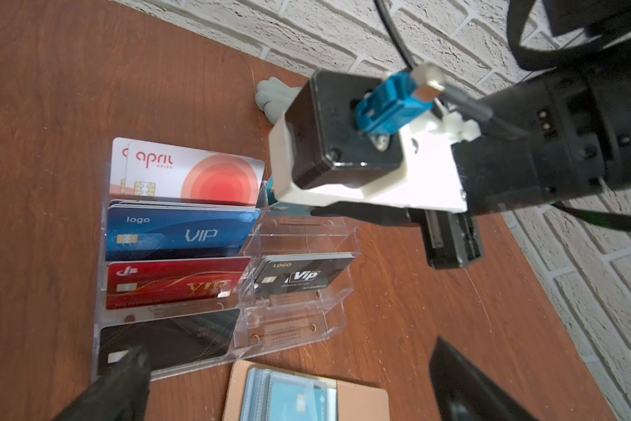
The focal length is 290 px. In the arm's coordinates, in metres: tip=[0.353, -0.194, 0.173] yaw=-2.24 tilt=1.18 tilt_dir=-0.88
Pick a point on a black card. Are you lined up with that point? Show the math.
Black card: at (187, 339)
Where the gripper would land if lowered vertically: (185, 399)
Offset right in the picture ≈ -0.012 m
Offset up in the picture ≈ 0.031 m
Picture right, in the arm's axes = (cos(yaw), sin(yaw)) = (cos(-2.24), sin(-2.24)) = (-0.620, -0.784)
Picture up, in the arm's axes = (-sin(yaw), cos(yaw)) = (0.784, -0.620)
Move = offset right × picture right + offset up × picture up = -0.012 × (-0.620, -0.784) + 0.031 × (0.784, -0.620) = (0.032, -0.010) m
Goal = tip + move = (0.353, -0.194) + (0.032, -0.010) = (0.385, -0.204) m
Distance to move = √(0.032² + (-0.010)²) = 0.034 m
Lined up (within 0.02 m)? 0.034 ≥ 0.02, so no
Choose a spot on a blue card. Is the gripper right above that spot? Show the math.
Blue card: at (148, 233)
Where the gripper would land if lowered vertically: (185, 399)
Offset right in the picture ≈ -0.055 m
Offset up in the picture ≈ 0.073 m
Picture right, in the arm's axes = (cos(yaw), sin(yaw)) = (cos(-2.24), sin(-2.24)) = (-0.620, -0.784)
Picture up, in the arm's axes = (-sin(yaw), cos(yaw)) = (0.784, -0.620)
Move = offset right × picture right + offset up × picture up = -0.055 × (-0.620, -0.784) + 0.073 × (0.784, -0.620) = (0.091, -0.002) m
Goal = tip + move = (0.353, -0.194) + (0.091, -0.002) = (0.444, -0.196) m
Distance to move = √(0.091² + (-0.002)²) = 0.091 m
Lined up (within 0.02 m)? 0.091 ≥ 0.02, so no
